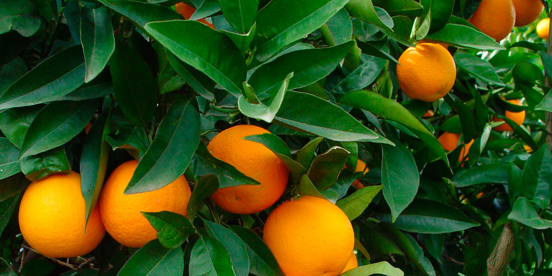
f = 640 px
**Question:** Tell me how far into the scene the green leaf seen at (323, 120) sits, measured from the camera. (Unit: mm)
**Answer:** 529

**Question:** Looking at this photo, what's the depth of the orange partially hidden by leaf seen at (426, 72) in mm?
**Answer:** 753

**Question:** From the camera, how far is the orange seen at (133, 204) in mm?
**Answer:** 544

**Question:** If I'm looking through this camera, how far away is the drooping leaf seen at (203, 52) in mm?
**Answer:** 494

